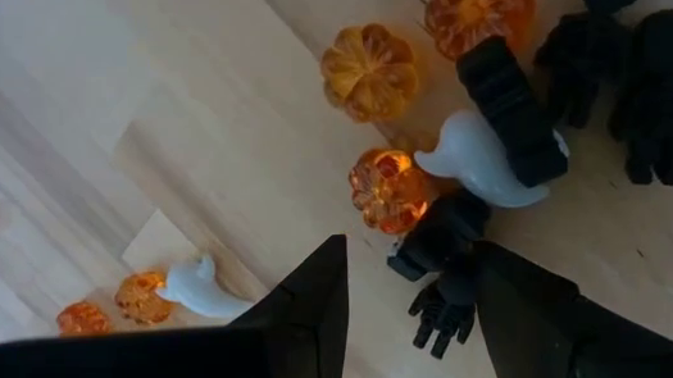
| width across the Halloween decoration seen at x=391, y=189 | 2 centimeters. |
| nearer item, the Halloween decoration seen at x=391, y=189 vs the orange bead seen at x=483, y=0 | The orange bead. |
